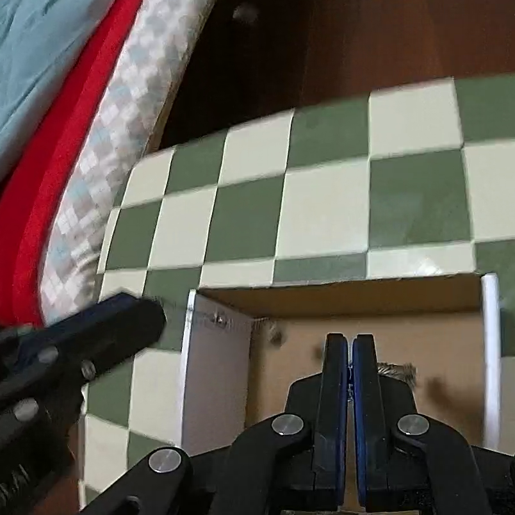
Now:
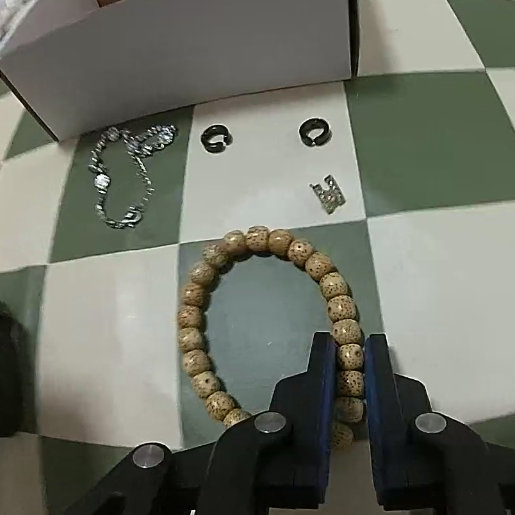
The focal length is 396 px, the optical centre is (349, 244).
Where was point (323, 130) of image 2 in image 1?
out of view
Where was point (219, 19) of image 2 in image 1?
hidden
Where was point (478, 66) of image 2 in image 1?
out of view
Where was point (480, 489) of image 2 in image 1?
on the gripper
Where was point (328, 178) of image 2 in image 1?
out of view
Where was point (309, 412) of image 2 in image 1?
on the gripper
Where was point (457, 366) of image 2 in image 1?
out of view
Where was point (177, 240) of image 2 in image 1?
out of view
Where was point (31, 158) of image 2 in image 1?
hidden
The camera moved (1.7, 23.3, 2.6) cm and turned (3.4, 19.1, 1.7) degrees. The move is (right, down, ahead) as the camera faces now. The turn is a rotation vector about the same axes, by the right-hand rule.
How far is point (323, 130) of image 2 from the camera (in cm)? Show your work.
Match in image 1: out of view, so can't triangulate
Depth ≈ 16.1 cm
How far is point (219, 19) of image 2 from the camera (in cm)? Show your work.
Match in image 1: hidden, so can't triangulate
Depth ≈ 13.5 cm
